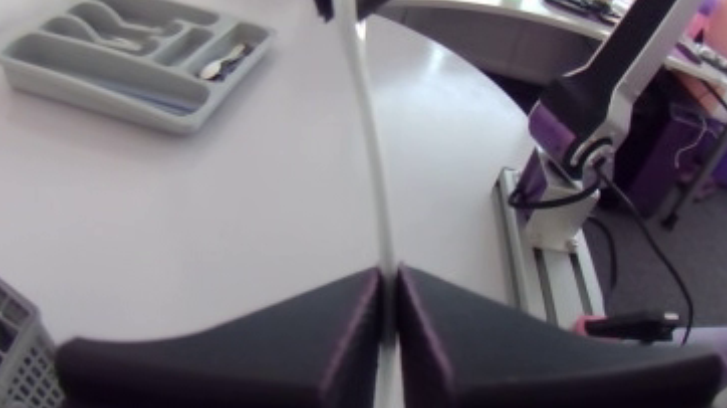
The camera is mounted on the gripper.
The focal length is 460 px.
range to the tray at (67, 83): 45.1 cm.
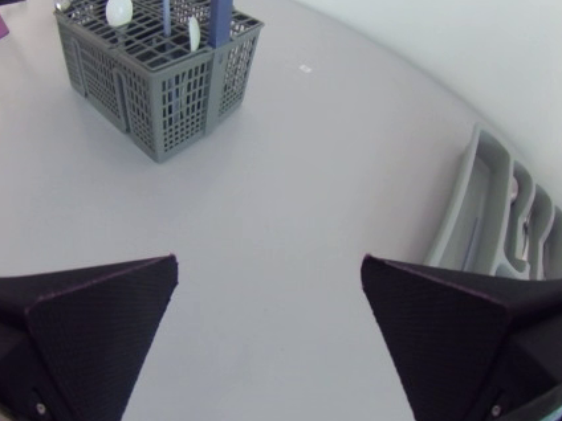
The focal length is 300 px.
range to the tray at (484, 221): 36.5 cm.
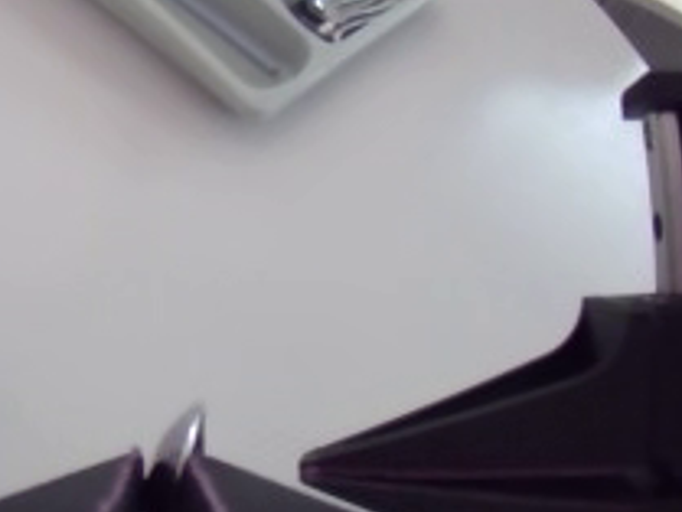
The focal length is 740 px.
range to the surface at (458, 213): 51.1 cm.
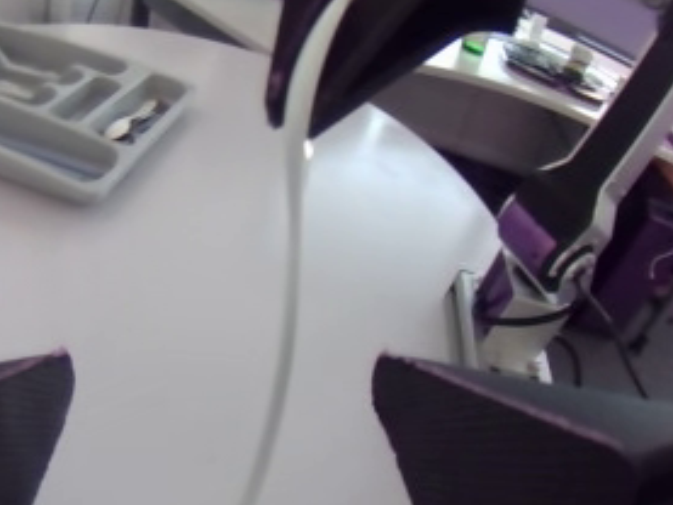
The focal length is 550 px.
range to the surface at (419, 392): 8.7 cm.
